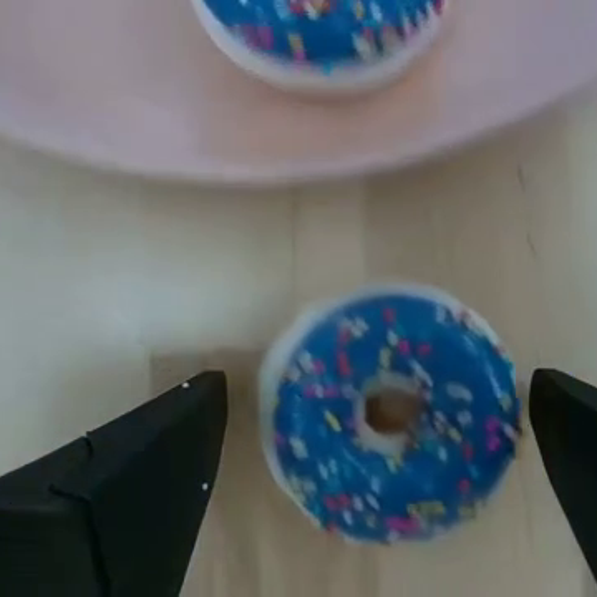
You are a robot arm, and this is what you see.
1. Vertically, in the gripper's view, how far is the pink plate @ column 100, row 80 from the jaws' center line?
up: 6.0 cm
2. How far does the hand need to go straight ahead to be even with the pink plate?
0.7 cm
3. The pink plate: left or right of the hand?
left
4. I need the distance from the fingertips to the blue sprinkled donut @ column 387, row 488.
2.2 cm
